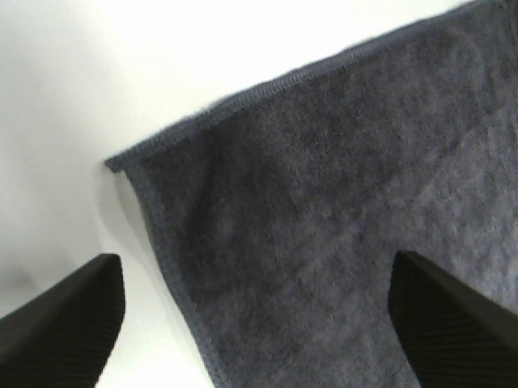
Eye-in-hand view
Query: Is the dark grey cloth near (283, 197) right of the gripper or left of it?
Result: Right!
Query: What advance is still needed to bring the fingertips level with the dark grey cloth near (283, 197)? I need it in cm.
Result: Approx. 5.6 cm.
